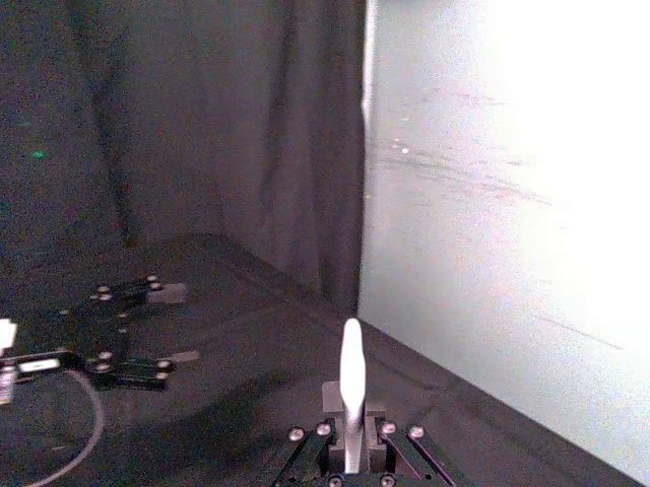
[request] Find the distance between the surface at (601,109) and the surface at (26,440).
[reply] Roughly 76.3 cm.
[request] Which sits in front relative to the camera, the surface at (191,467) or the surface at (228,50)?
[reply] The surface at (191,467).
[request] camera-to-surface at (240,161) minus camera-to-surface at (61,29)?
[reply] Roughly 21.3 cm.
